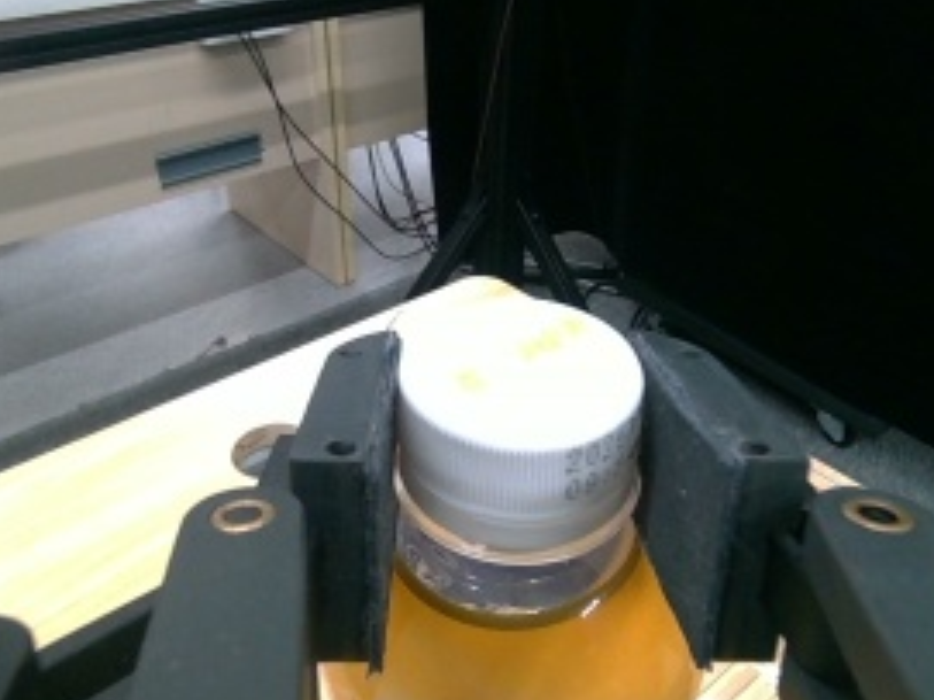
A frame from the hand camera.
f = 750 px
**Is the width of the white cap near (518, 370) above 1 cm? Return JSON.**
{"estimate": true}

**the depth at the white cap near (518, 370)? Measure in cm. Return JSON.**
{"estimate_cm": 9.1}

